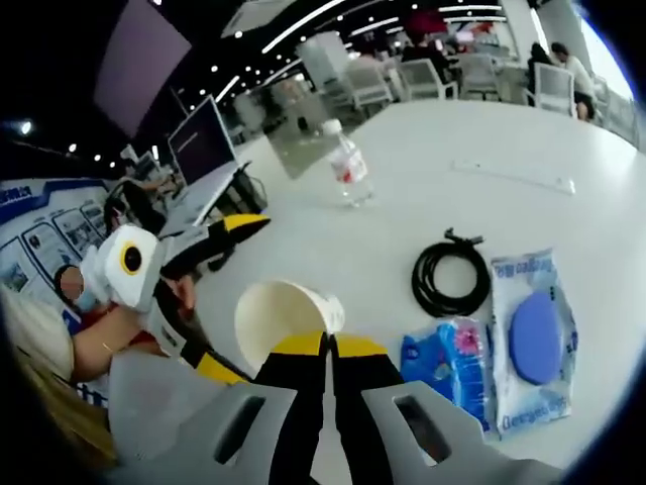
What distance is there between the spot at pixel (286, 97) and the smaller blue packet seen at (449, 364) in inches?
222.0 inches
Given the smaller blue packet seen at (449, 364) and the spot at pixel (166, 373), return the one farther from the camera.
The spot at pixel (166, 373)
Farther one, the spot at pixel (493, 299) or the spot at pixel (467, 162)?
The spot at pixel (467, 162)
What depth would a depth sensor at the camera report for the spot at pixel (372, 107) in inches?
97.3 inches
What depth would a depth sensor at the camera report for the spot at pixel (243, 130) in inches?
176.5 inches
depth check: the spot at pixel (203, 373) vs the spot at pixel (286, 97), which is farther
The spot at pixel (286, 97)
